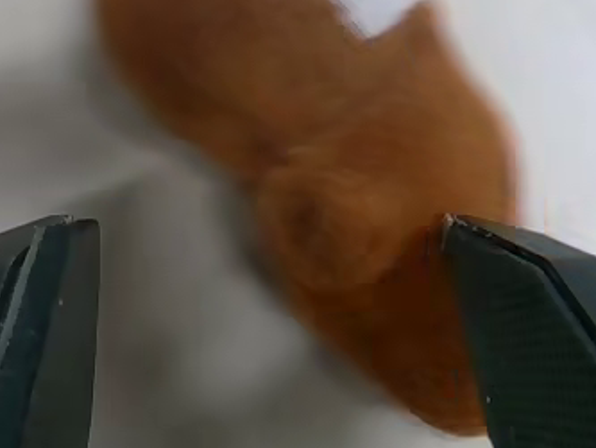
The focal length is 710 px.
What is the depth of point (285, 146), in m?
0.113
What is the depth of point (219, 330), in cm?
11.6
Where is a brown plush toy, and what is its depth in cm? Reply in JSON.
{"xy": [274, 29], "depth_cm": 11.4}
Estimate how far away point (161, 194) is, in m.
0.125
